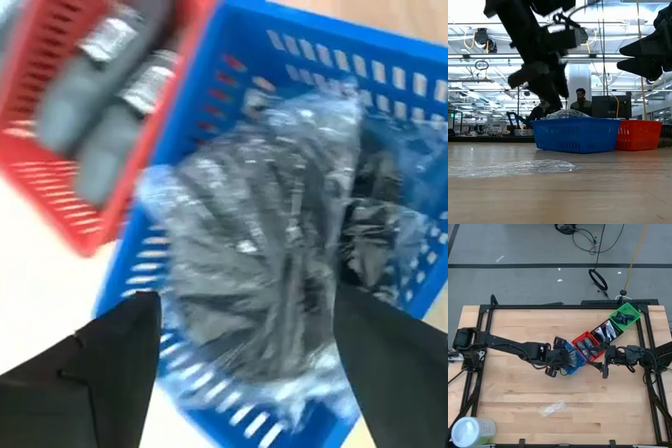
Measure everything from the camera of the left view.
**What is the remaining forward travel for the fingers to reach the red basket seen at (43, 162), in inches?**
5.1 in

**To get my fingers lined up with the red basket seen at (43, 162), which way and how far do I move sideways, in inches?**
4.1 in left

